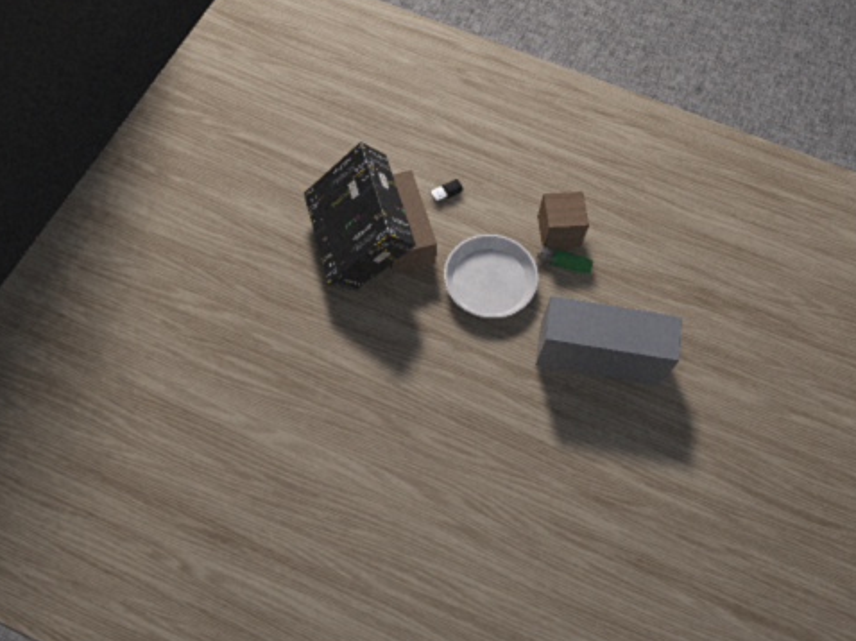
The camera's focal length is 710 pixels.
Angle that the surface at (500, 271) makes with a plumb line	90°
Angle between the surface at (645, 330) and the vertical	90°
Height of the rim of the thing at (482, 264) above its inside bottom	1.2 cm
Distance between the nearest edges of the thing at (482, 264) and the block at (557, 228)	2.0 cm
